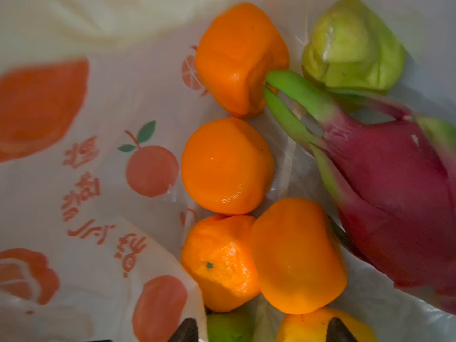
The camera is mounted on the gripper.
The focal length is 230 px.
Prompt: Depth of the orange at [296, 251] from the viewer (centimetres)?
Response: ~15.0 cm

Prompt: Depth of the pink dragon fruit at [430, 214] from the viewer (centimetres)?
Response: ~11.2 cm

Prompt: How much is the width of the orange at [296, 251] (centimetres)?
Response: ~5.9 cm

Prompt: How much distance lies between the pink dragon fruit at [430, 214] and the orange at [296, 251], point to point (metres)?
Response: ~0.075 m

